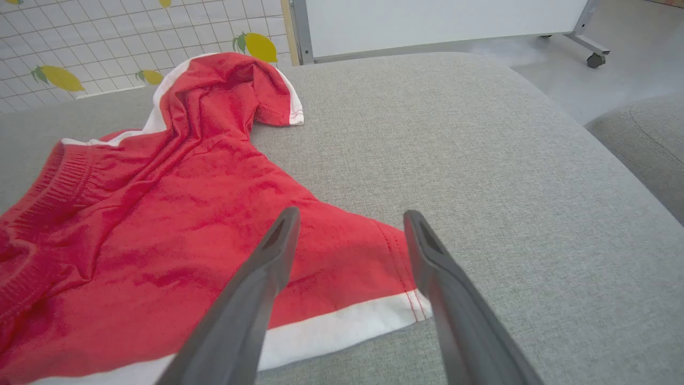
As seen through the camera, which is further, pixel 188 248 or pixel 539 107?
pixel 539 107

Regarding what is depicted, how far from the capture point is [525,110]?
28.5cm

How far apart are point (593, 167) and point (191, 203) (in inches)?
13.44

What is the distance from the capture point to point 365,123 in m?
0.262

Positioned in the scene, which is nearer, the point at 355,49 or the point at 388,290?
the point at 388,290

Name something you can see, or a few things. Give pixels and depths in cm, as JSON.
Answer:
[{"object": "garment", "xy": [160, 225], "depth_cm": 18.6}, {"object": "lemon-print tiled partition", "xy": [106, 32], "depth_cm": 66.8}, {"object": "wheeled white board", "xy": [428, 21], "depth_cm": 98.0}]

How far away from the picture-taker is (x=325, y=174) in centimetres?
21.8

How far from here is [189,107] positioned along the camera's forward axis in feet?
0.781

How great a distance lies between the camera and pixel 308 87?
31.5 centimetres

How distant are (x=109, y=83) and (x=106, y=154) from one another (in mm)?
829

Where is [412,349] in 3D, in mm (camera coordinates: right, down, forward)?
(39, 87, 144)

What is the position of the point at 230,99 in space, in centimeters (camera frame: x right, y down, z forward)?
(-10.6, -8.7, 24.8)

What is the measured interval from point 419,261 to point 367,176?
0.451 feet

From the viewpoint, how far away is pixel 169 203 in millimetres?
197

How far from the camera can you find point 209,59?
250 millimetres

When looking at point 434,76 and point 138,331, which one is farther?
point 434,76

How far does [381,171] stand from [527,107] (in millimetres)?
201

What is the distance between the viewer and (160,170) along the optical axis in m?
0.211
